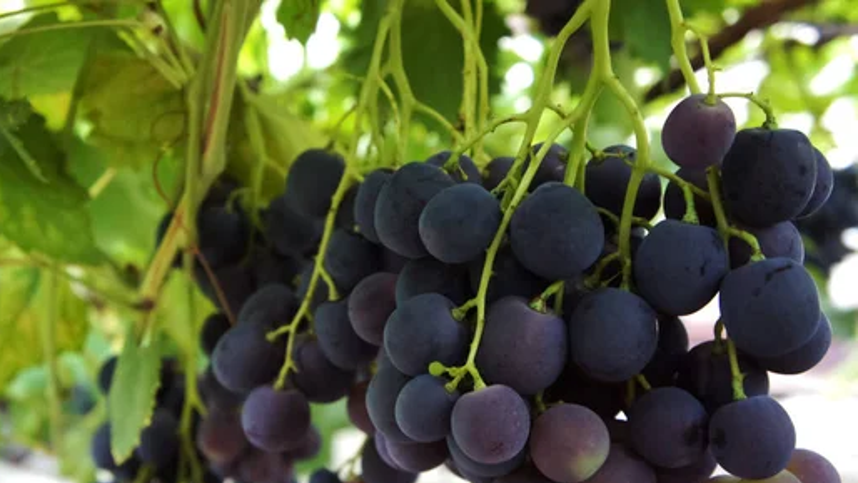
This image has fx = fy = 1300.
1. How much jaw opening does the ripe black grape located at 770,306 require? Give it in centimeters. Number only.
2.2
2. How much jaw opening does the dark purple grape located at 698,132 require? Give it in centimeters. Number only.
1.8
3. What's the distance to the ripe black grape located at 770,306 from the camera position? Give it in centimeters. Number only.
28.9
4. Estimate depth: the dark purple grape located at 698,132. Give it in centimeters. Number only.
30.0
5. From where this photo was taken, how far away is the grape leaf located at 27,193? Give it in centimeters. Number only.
42.4
